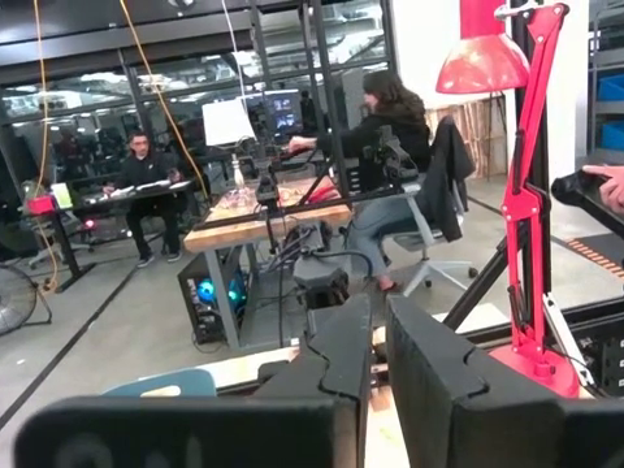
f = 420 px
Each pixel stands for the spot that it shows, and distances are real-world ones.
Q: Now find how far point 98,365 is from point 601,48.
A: approx 18.3 feet
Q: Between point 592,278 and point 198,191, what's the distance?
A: Around 11.7 feet, point to point.
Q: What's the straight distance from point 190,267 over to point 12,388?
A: My estimate is 4.4 feet.
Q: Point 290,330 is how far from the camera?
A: It's roughly 7.6 feet from the lens.
